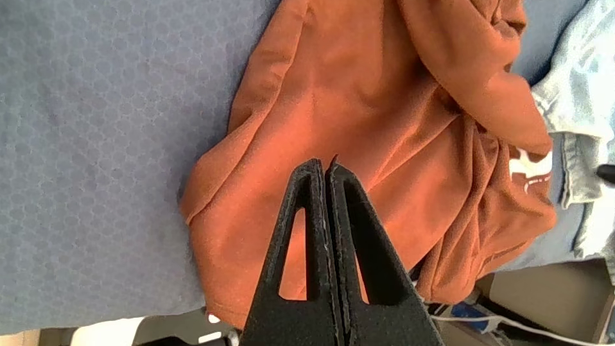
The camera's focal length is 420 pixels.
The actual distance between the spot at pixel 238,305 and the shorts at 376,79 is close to 7 inches.
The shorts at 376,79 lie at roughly 11 inches from the camera.
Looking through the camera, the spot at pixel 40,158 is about 8 inches away.
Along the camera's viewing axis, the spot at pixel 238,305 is 11 inches out.
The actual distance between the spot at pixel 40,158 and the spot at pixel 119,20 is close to 3 inches.
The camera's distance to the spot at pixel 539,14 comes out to 16 inches.
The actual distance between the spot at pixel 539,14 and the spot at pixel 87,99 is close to 16 inches.
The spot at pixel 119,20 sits 8 inches from the camera.
